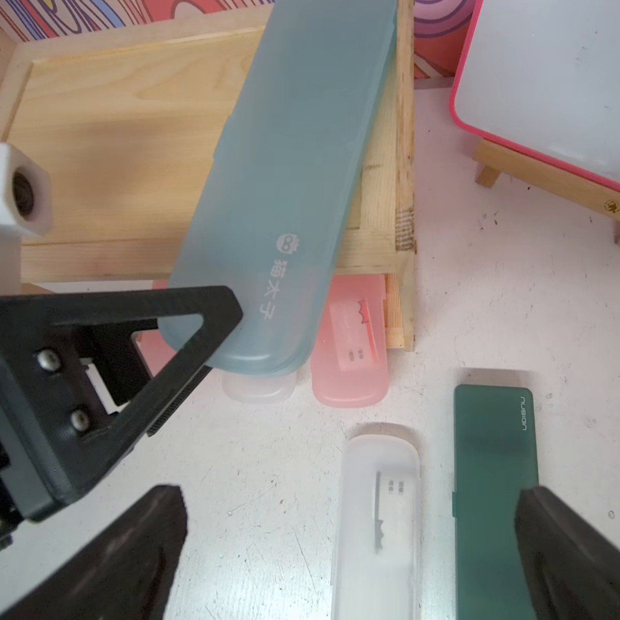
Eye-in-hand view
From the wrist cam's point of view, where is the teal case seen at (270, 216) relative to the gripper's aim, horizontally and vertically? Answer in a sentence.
You point straight at the teal case seen at (270, 216) after moving 0.042 meters left and 0.051 meters up.

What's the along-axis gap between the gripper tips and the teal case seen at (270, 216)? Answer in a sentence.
Only counting the approach direction, the teal case seen at (270, 216) is forward of the fingertip plane by 0.102 meters.

